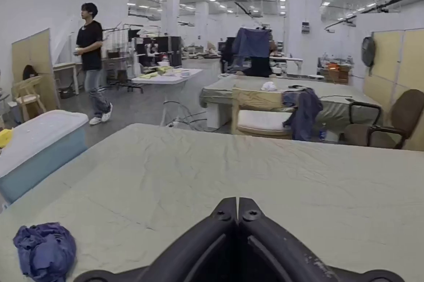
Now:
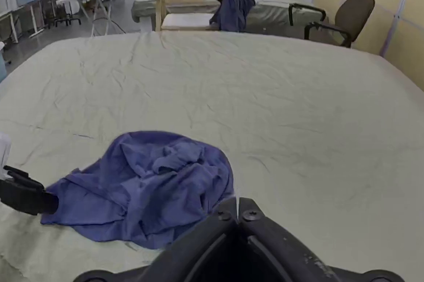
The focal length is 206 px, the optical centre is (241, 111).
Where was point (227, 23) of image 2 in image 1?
[301, 129]
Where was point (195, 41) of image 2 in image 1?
[280, 152]
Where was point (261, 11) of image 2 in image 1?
[323, 107]
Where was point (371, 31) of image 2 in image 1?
[423, 126]
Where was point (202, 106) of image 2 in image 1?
[303, 226]
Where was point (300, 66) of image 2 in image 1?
[371, 180]
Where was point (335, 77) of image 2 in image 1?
[399, 188]
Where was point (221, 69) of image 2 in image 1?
[311, 188]
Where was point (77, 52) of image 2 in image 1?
[165, 146]
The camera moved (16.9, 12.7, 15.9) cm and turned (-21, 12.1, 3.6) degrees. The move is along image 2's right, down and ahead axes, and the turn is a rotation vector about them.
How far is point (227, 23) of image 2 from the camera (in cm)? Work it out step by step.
Match in image 1: (301, 129)
Lens distortion: too large to triangulate
Depth by eye: about 107.1 cm
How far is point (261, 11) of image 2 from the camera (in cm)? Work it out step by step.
Match in image 1: (323, 107)
Lens distortion: too large to triangulate
Depth by eye: about 177.2 cm
